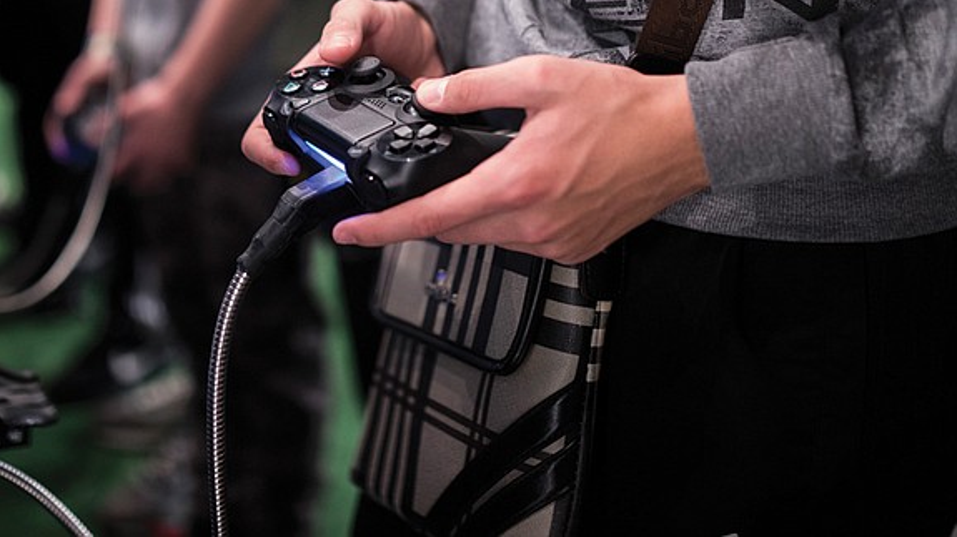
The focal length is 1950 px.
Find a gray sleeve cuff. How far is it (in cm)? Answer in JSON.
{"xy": [773, 112], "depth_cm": 119.0}
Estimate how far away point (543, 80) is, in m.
1.167
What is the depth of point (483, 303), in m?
1.280
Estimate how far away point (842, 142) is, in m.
1.190
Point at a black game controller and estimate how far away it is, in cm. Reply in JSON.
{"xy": [373, 130], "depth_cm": 119.0}
